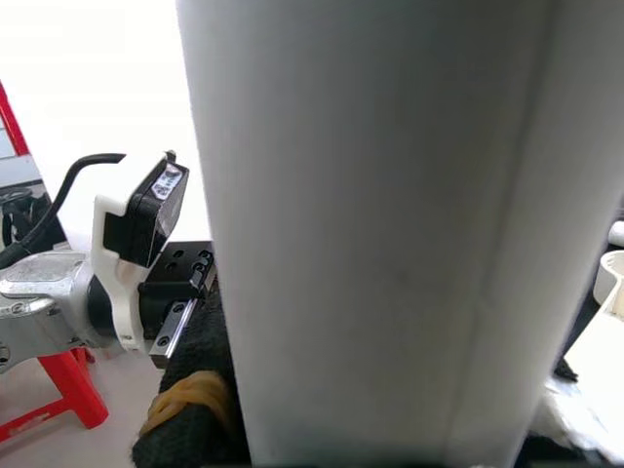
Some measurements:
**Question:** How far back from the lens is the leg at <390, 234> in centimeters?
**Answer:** ~4.7 centimeters

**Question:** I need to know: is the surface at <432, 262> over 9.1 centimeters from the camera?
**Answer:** No

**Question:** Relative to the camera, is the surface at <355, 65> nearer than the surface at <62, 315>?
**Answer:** Yes

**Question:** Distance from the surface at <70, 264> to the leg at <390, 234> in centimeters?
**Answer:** ~22.9 centimeters

